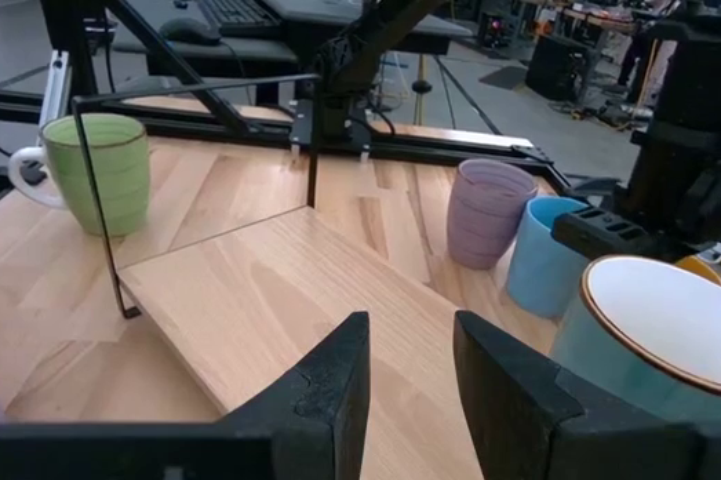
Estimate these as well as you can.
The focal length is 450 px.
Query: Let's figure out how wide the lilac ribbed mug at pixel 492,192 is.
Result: 75 mm
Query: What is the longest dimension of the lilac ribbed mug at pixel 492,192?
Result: 119 mm
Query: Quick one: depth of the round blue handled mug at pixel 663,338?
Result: 196 mm
